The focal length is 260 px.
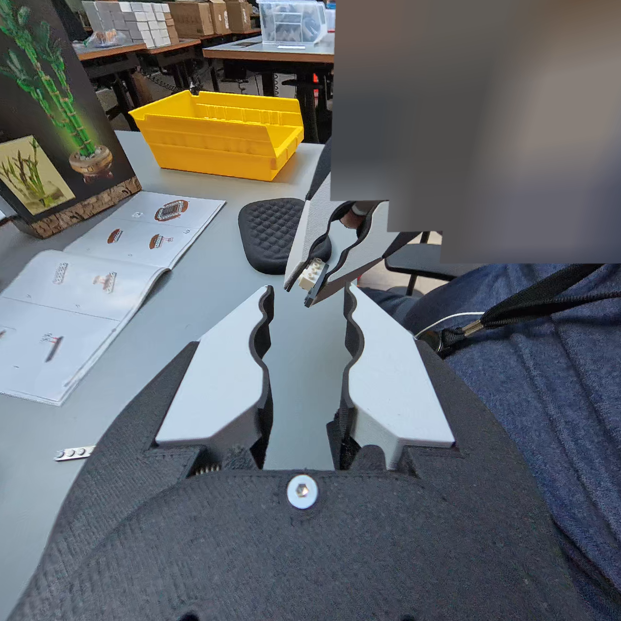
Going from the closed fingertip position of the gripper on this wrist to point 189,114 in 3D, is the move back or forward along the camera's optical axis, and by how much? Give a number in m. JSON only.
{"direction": "forward", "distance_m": 0.488}

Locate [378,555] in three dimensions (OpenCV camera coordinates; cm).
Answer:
(1.1, 4.0, 4.3)

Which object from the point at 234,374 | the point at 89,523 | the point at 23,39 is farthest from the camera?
the point at 23,39

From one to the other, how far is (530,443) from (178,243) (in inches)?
17.80

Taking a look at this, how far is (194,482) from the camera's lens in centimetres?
5.2

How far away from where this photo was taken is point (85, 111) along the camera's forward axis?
398 mm

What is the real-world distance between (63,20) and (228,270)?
13.788 ft

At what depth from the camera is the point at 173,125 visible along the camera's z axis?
49.6cm

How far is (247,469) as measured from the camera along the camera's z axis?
5.7 centimetres

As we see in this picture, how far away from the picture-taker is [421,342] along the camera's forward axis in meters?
0.09

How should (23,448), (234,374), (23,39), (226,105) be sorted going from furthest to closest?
(226,105), (23,39), (23,448), (234,374)

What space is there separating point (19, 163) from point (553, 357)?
0.62 m

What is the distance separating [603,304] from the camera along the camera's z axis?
150 millimetres

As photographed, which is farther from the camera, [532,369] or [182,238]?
[182,238]

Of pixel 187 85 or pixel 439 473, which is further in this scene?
pixel 187 85

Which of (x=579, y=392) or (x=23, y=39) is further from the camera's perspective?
(x=23, y=39)

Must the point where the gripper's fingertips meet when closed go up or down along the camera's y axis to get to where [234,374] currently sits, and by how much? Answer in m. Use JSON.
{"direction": "down", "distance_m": 0.034}

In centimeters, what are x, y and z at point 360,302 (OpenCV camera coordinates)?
(2.2, -0.3, 11.4)

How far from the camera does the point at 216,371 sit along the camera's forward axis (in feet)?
0.27

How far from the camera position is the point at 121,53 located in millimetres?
2007

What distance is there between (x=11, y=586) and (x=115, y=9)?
12.177ft

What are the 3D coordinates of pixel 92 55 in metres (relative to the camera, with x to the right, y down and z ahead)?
(-1.469, -1.723, 1.760)

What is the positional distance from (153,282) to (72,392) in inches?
5.66

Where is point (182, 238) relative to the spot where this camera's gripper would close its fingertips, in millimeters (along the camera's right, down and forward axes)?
(-200, -98, 255)

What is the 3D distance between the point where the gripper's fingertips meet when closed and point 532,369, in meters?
0.15

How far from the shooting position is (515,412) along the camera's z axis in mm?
167

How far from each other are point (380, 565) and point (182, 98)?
0.84 metres
